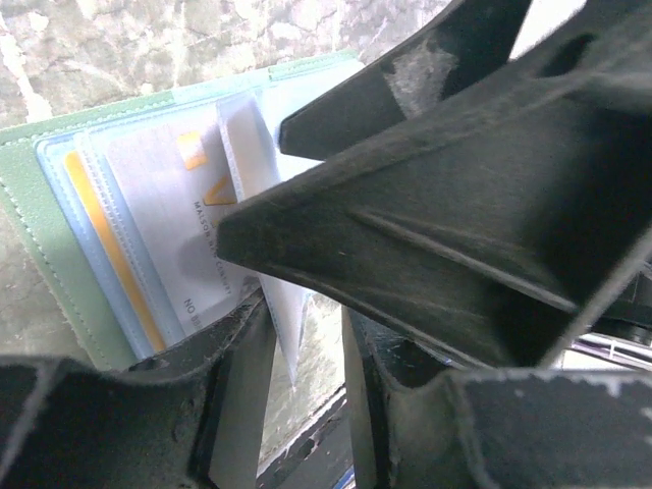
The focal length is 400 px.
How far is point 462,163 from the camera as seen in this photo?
75 millimetres

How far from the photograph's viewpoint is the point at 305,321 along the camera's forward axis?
0.20m

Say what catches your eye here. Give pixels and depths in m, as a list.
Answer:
- holder (41,233): 0.116 m

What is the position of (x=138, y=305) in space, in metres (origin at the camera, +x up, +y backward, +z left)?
(-0.020, -0.137, 0.065)

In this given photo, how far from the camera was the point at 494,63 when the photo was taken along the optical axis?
0.14 meters

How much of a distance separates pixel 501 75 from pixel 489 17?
79 mm

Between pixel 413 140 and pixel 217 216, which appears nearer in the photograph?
pixel 413 140

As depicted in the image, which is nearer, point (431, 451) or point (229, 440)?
point (431, 451)

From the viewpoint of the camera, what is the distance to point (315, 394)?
0.722 ft

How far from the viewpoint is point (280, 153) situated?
165 millimetres

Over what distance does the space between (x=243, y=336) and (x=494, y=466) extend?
7.0 centimetres

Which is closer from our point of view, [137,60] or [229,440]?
[229,440]

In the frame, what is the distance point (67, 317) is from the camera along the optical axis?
0.406 ft

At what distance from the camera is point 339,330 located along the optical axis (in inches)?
8.95

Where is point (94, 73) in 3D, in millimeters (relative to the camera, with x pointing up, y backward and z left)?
(52, -119, 70)

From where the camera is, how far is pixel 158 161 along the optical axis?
0.442 feet

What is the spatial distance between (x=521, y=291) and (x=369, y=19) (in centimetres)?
17.5

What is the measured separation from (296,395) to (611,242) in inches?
6.78
